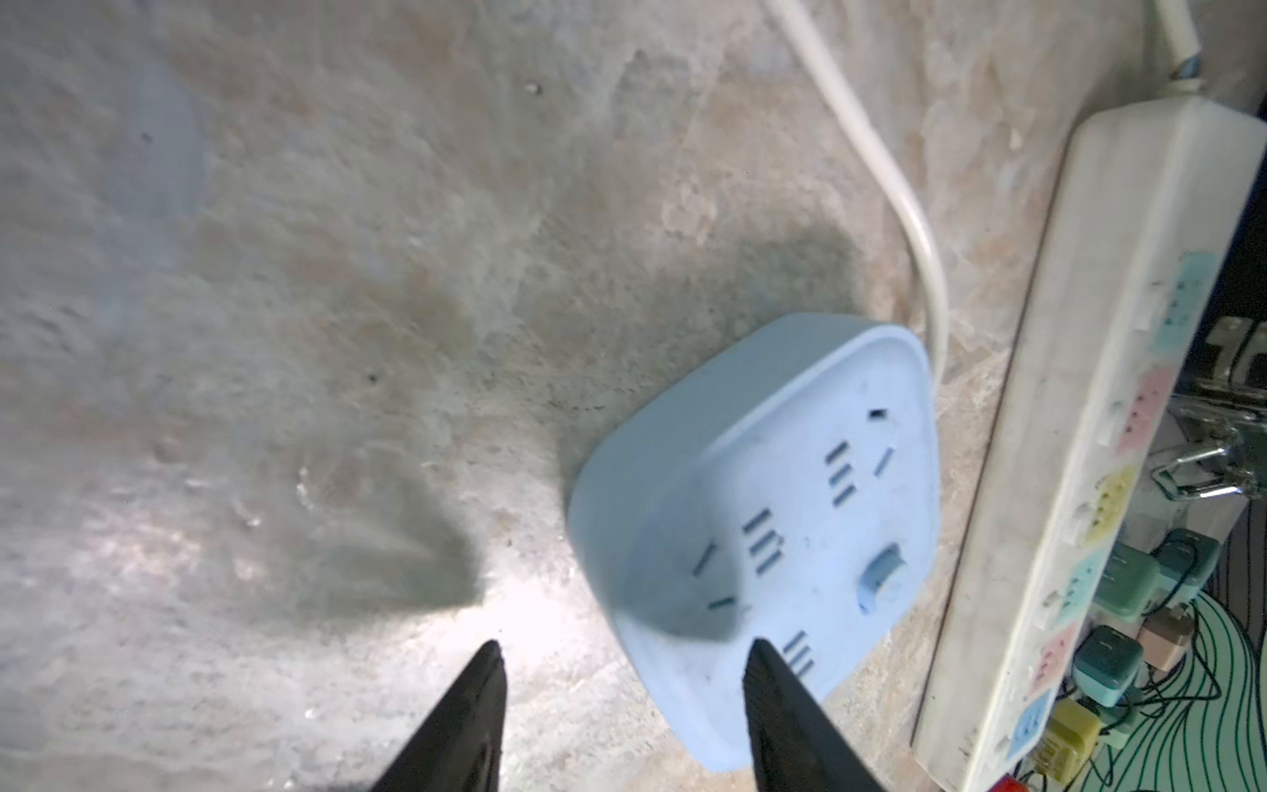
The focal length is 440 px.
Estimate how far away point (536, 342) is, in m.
0.093
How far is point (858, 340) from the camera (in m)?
0.096
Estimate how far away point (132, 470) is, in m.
0.069
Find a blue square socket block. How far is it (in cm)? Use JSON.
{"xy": [754, 513], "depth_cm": 9.3}
